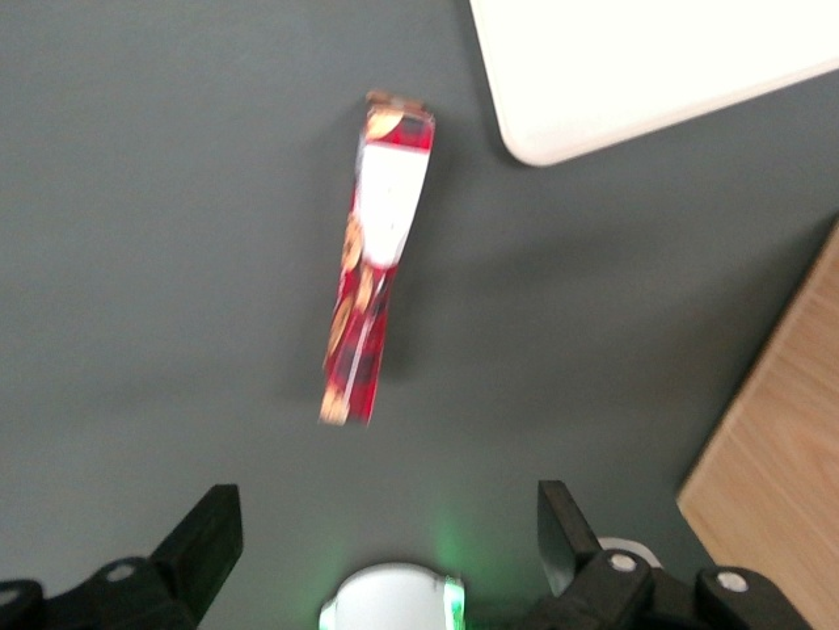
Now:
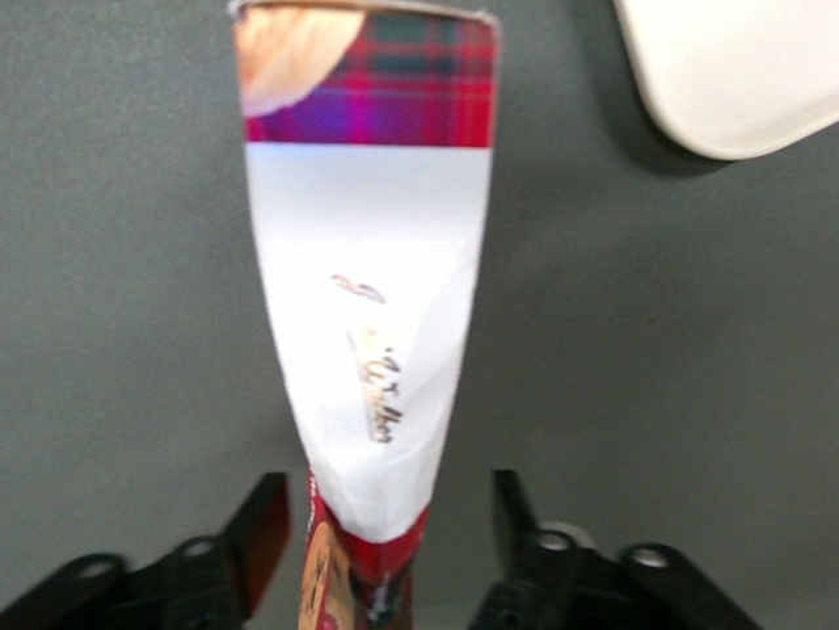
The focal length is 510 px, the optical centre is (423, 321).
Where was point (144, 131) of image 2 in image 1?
[297, 115]
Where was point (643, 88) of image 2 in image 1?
[502, 128]
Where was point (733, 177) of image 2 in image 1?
[540, 170]
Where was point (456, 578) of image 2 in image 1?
[399, 351]
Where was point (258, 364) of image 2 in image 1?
[324, 223]
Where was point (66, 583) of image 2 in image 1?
on the gripper
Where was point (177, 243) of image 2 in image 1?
[300, 163]
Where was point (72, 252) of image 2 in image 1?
[255, 161]
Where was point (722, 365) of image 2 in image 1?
[534, 257]
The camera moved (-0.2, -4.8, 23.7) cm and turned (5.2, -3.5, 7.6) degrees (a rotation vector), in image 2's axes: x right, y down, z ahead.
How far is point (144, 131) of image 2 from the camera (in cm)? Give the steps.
In image 1: (297, 115)
Lens distortion: small
Without the rotation = (297, 115) rotated by (-5.2, 3.5, -7.6) degrees = (311, 185)
Disparity in x = 311 − 144 = 167 px
Pixels from centre = 311 − 423 = -112 px
Depth = (focal length × move right − pixels from centre × move ahead) / disparity = (510 × (-0.2) − (-112) × 23.7) / 167 = (-102 − (-2654.4)) / 167 = 2552.4 / 167 = 15.3 cm
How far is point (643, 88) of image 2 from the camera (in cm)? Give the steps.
In image 1: (502, 128)
Lens distortion: small
Without the rotation = (502, 128) rotated by (-5.2, 3.5, -7.6) degrees = (508, 167)
Disparity in x = 508 − 643 = -135 px
Pixels from centre = 508 − 423 = 85 px
Depth = (focal length × move right − pixels from centre × move ahead) / disparity = (510 × (-0.2) − 85 × 23.7) / (-135) = (-102 − 2014.5) / (-135) = -2116.5 / (-135) = 15.7 cm
